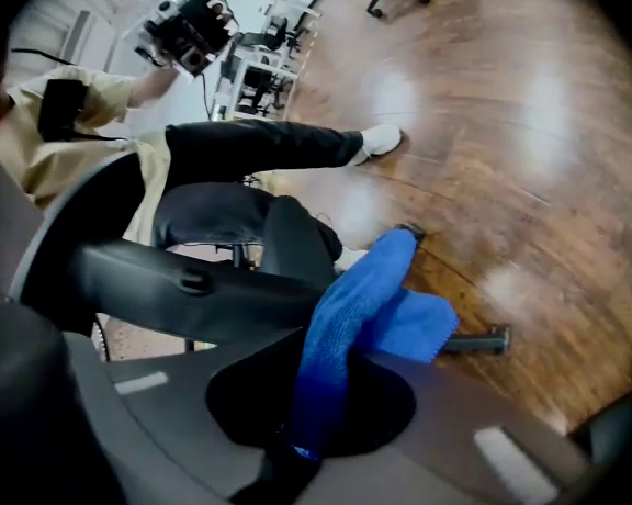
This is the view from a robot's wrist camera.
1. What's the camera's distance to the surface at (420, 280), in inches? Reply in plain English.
Measured from the camera, the surface at (420, 280) is 18.4 in away.
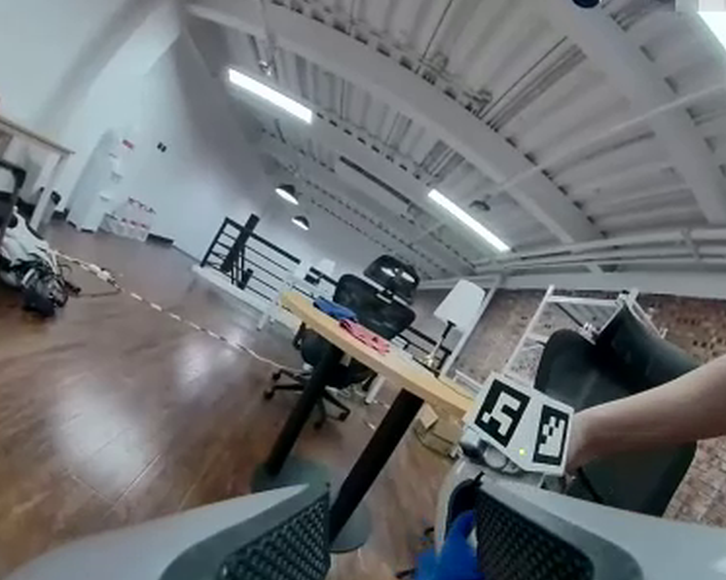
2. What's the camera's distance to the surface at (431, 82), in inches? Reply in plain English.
Measured from the camera, the surface at (431, 82) is 99.6 in away.
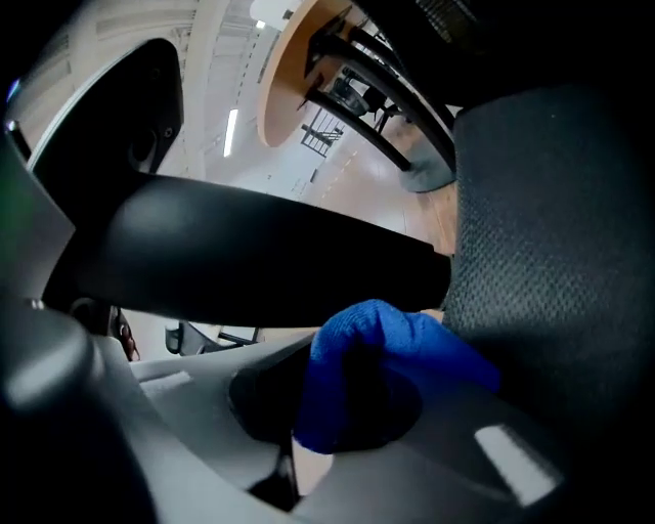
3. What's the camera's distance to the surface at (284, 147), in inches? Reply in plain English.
Measured from the camera, the surface at (284, 147) is 191.3 in away.
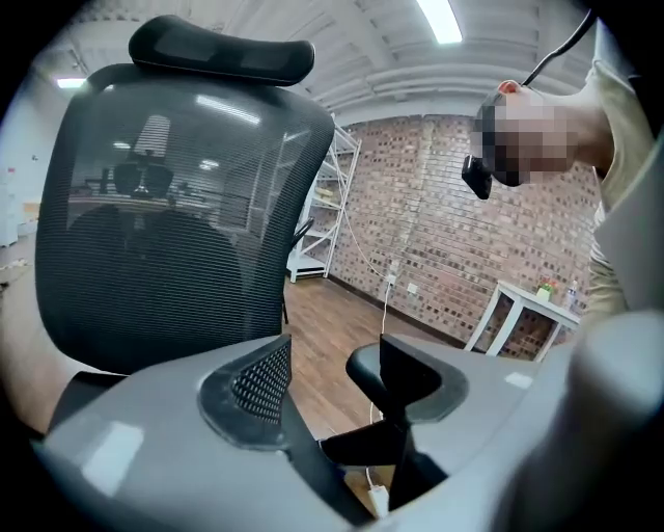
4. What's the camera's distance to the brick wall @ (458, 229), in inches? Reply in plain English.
Measured from the camera, the brick wall @ (458, 229) is 47.2 in away.
